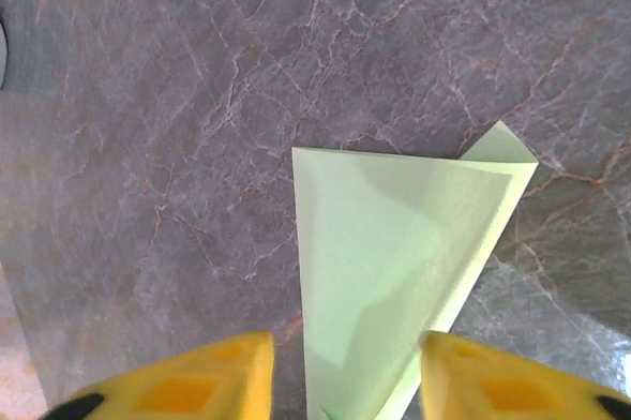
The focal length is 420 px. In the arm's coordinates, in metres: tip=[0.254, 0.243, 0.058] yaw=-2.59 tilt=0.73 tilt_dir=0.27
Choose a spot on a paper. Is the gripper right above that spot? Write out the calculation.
Paper: at (399, 231)
Spot straight below the gripper: (438, 285)
Gap right in the picture ~ -0.014 m
Gap up in the picture ~ 0.013 m
Picture right, in the arm's axes = (cos(yaw), sin(yaw)) = (cos(-2.59), sin(-2.59)) = (-0.852, -0.524)
Picture up, in the arm's axes = (-sin(yaw), cos(yaw)) = (0.524, -0.852)
Move = gap right * picture right + gap up * picture up = -0.014 * (-0.852, -0.524) + 0.013 * (0.524, -0.852) = (0.019, -0.004) m
New position = tip + move = (0.254, 0.243) + (0.019, -0.004) = (0.273, 0.239) m
Distance to move = sqrt(0.019**2 + (-0.004)**2) = 0.019 m
Lined up (within 0.02 m)? 0.019 < 0.02, so yes
